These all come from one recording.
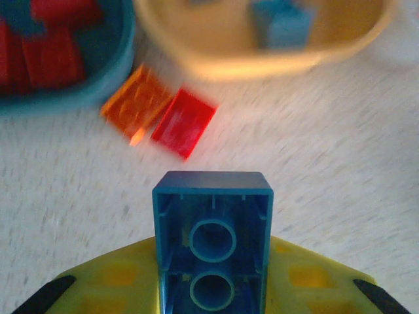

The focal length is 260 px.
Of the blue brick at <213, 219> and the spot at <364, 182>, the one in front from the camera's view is the blue brick at <213, 219>.
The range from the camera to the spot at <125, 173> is 0.206 m.
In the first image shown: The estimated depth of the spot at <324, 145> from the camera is 0.221 m.
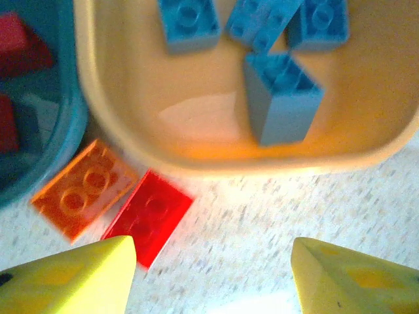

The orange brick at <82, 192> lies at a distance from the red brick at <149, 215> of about 0.038 m.
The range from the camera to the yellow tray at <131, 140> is 0.098 m.
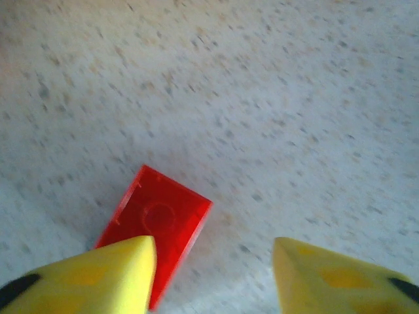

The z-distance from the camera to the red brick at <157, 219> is 0.095 m.
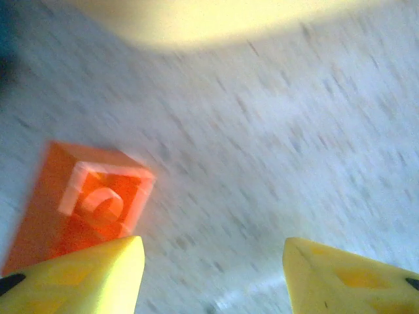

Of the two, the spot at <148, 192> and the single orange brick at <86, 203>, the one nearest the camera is the single orange brick at <86, 203>.
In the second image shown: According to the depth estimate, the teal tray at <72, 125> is 0.097 m from the camera.
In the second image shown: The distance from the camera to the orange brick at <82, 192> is 0.137 m.
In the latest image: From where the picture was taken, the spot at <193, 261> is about 0.110 m away.
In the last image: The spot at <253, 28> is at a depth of 0.101 m.
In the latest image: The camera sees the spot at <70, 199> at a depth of 0.083 m.
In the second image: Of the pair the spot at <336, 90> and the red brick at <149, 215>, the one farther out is the spot at <336, 90>.
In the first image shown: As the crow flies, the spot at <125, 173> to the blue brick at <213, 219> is 0.151 m.
